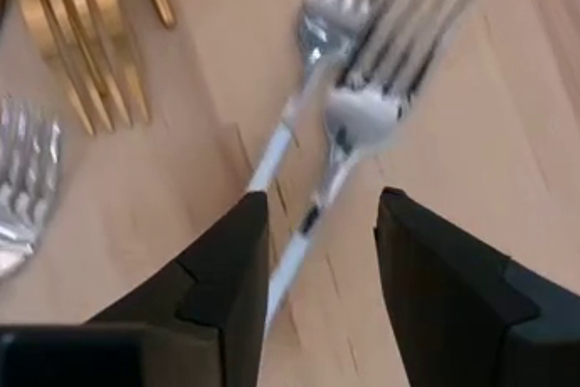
I need the offset from my fingertips to the gold forks at (73, 2) along my own left/right, up/down and forward/back axes. (in cm)
=> 6.9 cm to the left, then 3.2 cm up, then 6.2 cm forward
